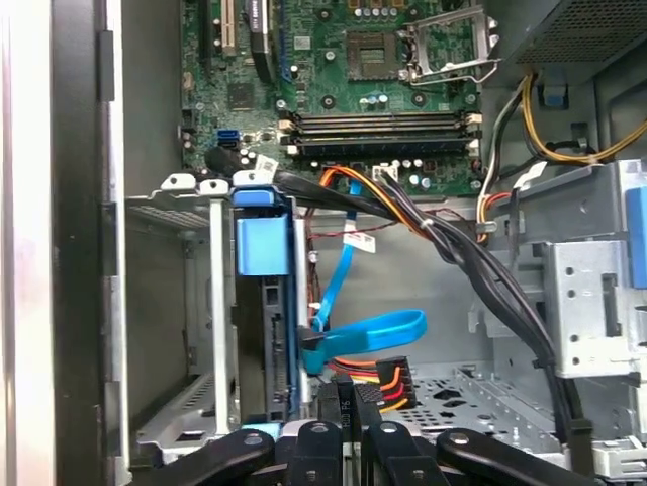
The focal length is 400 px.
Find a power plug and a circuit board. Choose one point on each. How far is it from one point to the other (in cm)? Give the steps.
Power plug: at (383, 374), depth ≈ 18.9 cm
Circuit board: at (334, 61), depth ≈ 33.1 cm
Offset across the image ≈ 21.5 cm
Depth offset = 33.1 - 18.9 = 14.2 cm
Total distance = √(offset across the image² + depth offset²) = √(21.5² + 14.2²) = 25.8 cm
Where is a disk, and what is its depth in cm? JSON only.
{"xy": [265, 254], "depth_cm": 18.2}
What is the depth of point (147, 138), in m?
0.239
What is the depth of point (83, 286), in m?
0.164
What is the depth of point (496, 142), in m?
0.325
